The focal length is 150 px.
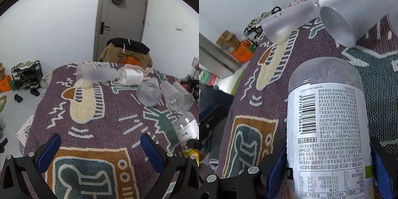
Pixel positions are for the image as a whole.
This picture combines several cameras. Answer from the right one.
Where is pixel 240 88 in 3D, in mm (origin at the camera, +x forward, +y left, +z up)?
(449, 182, 33)

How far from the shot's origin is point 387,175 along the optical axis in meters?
0.061

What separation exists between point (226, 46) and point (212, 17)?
0.634m

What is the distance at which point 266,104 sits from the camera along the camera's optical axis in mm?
319

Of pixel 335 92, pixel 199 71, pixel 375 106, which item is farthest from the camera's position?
pixel 199 71

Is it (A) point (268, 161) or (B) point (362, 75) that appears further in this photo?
(B) point (362, 75)

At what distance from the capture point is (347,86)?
97 mm

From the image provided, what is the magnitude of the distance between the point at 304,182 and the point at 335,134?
0.033 m

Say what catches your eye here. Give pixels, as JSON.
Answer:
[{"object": "clear plastic bottle", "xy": [328, 149]}]

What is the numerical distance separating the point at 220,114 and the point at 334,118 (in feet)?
0.568

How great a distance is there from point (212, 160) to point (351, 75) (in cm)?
164.1

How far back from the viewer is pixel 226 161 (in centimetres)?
33.7

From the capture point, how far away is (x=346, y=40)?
9.56 inches

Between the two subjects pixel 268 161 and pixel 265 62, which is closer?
pixel 268 161

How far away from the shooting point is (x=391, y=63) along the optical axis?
0.595 feet

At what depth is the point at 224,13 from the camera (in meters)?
1.887

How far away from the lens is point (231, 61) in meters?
2.703

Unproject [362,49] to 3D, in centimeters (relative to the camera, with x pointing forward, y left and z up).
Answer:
(22.5, -10.3, 8.3)
